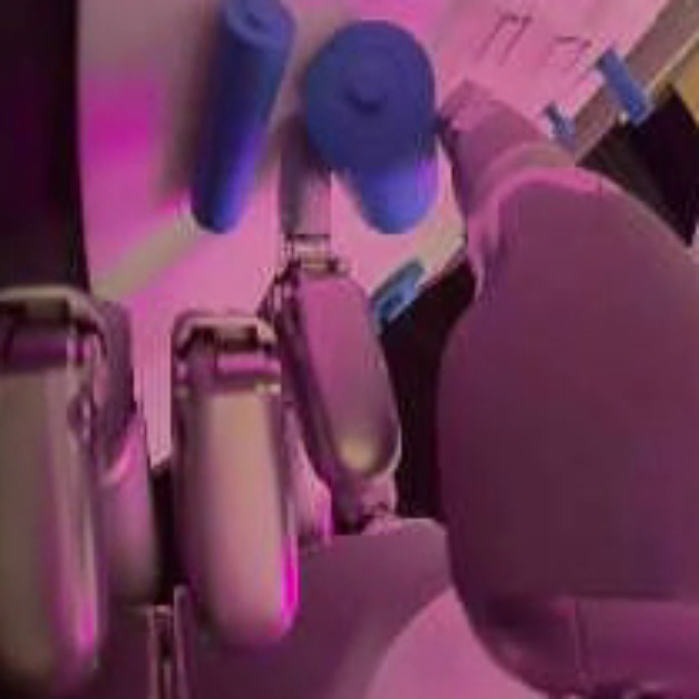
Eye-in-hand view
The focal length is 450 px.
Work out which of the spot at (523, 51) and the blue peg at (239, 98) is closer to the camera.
blue peg at (239, 98)
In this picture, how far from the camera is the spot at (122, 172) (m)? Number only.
0.093
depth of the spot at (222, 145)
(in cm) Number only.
9.0
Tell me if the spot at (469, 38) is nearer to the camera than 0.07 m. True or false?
False.
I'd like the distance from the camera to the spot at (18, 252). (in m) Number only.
0.094
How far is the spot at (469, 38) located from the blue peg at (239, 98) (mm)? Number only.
82
